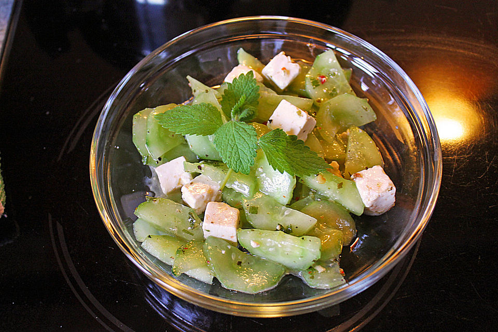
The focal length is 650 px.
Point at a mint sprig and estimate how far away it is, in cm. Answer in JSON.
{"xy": [243, 133], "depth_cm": 34.6}
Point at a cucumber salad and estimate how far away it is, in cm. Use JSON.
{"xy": [261, 175], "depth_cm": 35.2}
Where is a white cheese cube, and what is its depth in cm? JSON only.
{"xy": [375, 190], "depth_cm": 34.4}
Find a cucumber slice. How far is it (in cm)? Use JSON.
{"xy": [281, 247], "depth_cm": 32.8}
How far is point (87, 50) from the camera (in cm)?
45.5
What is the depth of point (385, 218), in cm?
36.4
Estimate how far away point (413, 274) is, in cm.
36.1
